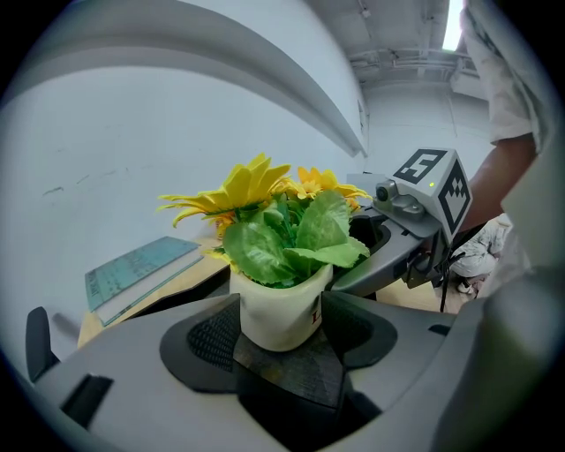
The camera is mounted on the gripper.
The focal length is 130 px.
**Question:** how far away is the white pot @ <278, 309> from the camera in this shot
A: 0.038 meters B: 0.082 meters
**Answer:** B

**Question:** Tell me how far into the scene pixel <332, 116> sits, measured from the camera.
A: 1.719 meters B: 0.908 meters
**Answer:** B

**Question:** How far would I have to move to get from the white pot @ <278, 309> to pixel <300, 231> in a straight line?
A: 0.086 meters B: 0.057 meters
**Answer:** B

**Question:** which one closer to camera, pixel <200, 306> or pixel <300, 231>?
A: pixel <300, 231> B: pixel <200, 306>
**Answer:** B

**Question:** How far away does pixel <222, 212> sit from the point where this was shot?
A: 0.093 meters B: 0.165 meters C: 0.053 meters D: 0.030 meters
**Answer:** A

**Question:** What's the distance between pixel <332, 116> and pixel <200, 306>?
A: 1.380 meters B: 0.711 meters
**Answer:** A

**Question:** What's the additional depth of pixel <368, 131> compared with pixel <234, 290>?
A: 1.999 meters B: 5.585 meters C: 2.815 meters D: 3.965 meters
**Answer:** A

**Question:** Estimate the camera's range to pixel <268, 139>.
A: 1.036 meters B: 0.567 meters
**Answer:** B

